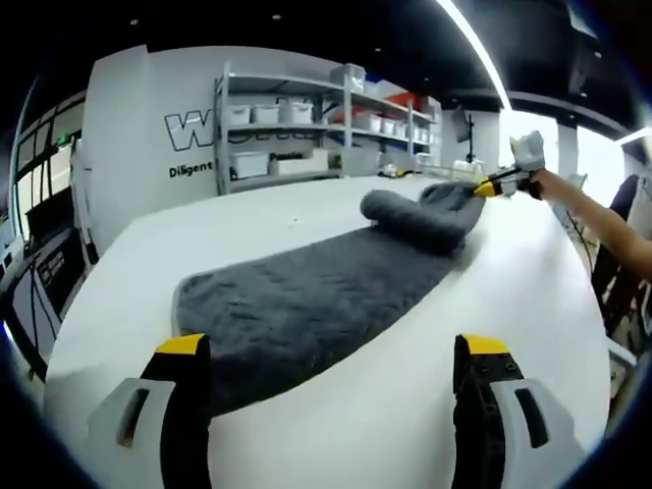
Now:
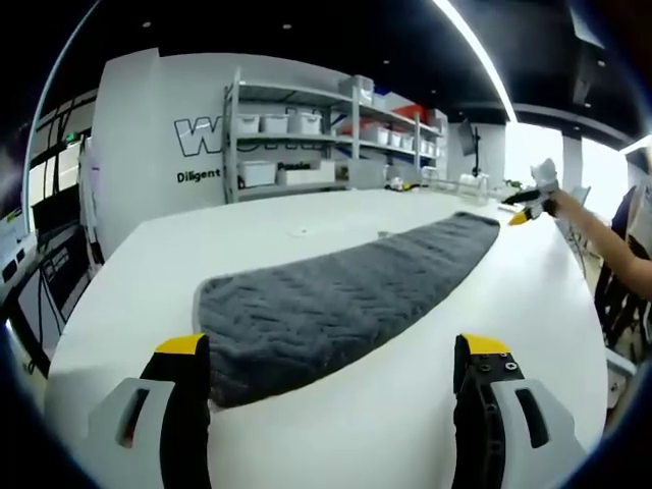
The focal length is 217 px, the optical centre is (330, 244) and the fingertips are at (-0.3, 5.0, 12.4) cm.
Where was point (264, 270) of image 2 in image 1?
[244, 264]
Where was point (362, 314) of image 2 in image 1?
[351, 307]
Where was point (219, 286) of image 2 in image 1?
[198, 284]
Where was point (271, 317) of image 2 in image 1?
[252, 315]
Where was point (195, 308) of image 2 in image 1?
[174, 308]
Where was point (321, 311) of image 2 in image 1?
[306, 306]
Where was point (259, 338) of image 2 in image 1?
[240, 339]
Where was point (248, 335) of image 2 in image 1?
[228, 336]
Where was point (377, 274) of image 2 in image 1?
[366, 263]
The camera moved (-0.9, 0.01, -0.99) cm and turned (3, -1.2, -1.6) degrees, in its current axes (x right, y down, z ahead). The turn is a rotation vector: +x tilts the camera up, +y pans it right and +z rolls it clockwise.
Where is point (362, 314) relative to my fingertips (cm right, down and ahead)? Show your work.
Match in image 1: (351, 307)
Lens distortion: small
Without the rotation = (351, 307) rotated by (-3, 1.2, 1.6) degrees = (354, 320)
Parallax in x = 354 - 362 = -8 px, too small to triangulate
Depth by eye: about 18.7 cm
Right of the camera: about 2.8 cm
Down from the camera: about 6.3 cm
Offset = (right, down, depth) - fingertips = (2.8, 6.3, 18.7) - (-0.3, 5.0, 12.4) = (3.1, 1.3, 6.3) cm
If I closed now, would that point be between the fingertips? no
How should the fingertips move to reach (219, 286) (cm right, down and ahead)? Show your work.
Match in image 1: (198, 284)
Lens distortion: too large to triangulate
Depth by eye: about 21.9 cm
Right of the camera: about -12.6 cm
Down from the camera: about 4.8 cm
Offset = (right, down, depth) - fingertips = (-12.6, 4.8, 21.9) - (-0.3, 5.0, 12.4) = (-12.3, -0.2, 9.5) cm
If I closed now, would that point be between the fingertips? no
